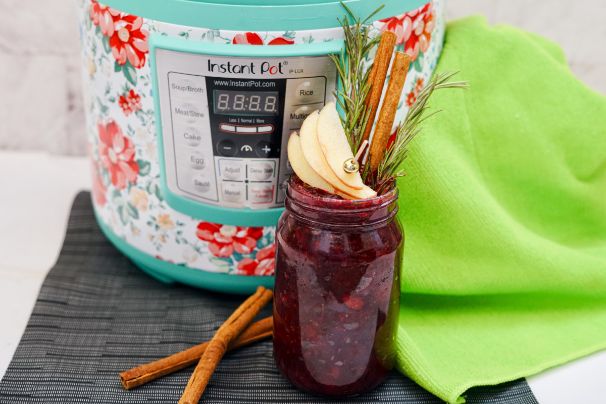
[request] How wide is the cinnamon stick on mat at (x=191, y=355), for grasping purposes, in centimeters?
[reply] 1.1 cm
[request] Measure the cinnamon stick on mat at (x=191, y=355) to the apple slice at (x=321, y=161), straight line. Use centimeters.
[reply] 17.6 cm
[request] Let me know whether the glass mason jar exceeds 20 cm in width.
[reply] no
[request] How long is the cinnamon stick on mat at (x=191, y=355) from one end to the other, in centimeters?
[reply] 11.2 cm
[request] The length of the glass mason jar is what, in centimeters?
[reply] 12.5 cm
[request] I need the actual distance from the glass mason jar at (x=337, y=291) to the rosemary sprig at (x=411, y=129), not the on-screen one. Use centimeters.
[reply] 11.6 cm
[request] At what distance from the camera does the glass mason jar appear, in centimeters?
[reply] 55.4 cm
